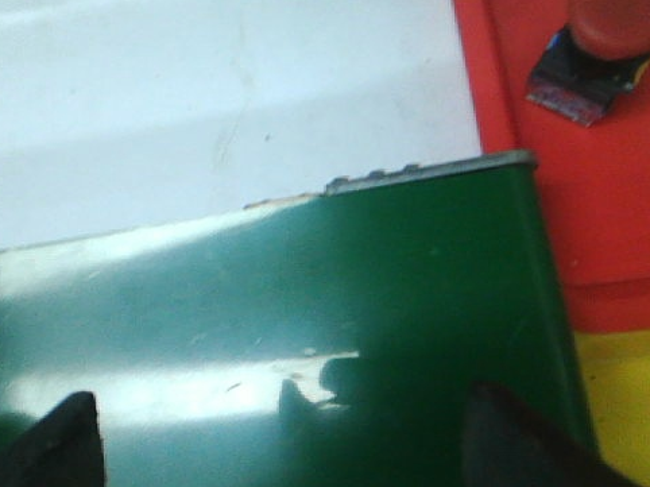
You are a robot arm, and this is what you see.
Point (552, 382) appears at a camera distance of 234 mm.
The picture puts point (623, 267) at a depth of 303 mm.
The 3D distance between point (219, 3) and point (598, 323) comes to 240 mm.
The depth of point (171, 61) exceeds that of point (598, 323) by 73 mm.
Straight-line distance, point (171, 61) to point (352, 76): 95 mm.
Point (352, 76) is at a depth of 336 mm.
